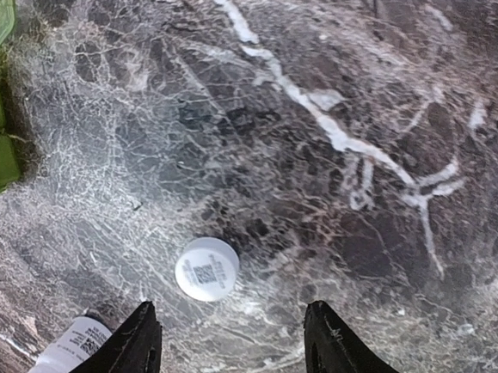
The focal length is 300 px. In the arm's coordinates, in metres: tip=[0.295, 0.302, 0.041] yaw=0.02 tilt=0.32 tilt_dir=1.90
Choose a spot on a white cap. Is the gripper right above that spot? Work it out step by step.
White cap: at (208, 265)
Going straight down, the gripper lands at: (238, 289)
Error right in the image ≈ -0.012 m
Error up in the image ≈ 0.010 m
Image right, in the arm's axes = (cos(yaw), sin(yaw)) = (cos(0.02), sin(0.02)) = (1.000, 0.020)
Image up, in the arm's axes = (-sin(yaw), cos(yaw)) = (-0.020, 1.000)
Move = error right * image right + error up * image up = -0.012 * (1.000, 0.020) + 0.010 * (-0.020, 1.000) = (-0.012, 0.010) m
Target = tip + move = (0.295, 0.302) + (-0.012, 0.010) = (0.283, 0.312) m
Distance to move = sqrt((-0.012)^2 + 0.010^2) = 0.016 m
Lined up (within 0.02 m)? 0.016 < 0.02, so yes
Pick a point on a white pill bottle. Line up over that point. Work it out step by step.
White pill bottle: at (88, 333)
Going straight down, the gripper lands at: (238, 289)
Error right in the image ≈ -0.079 m
Error up in the image ≈ -0.039 m
Image right, in the arm's axes = (cos(yaw), sin(yaw)) = (cos(0.02), sin(0.02)) = (1.000, 0.020)
Image up, in the arm's axes = (-sin(yaw), cos(yaw)) = (-0.020, 1.000)
Move = error right * image right + error up * image up = -0.079 * (1.000, 0.020) + (-0.039) * (-0.020, 1.000) = (-0.078, -0.041) m
Target = tip + move = (0.295, 0.302) + (-0.078, -0.041) = (0.217, 0.261) m
Distance to move = sqrt((-0.078)^2 + (-0.041)^2) = 0.088 m
Lined up before moving (within 0.02 m)? 0.088 >= 0.02, so no
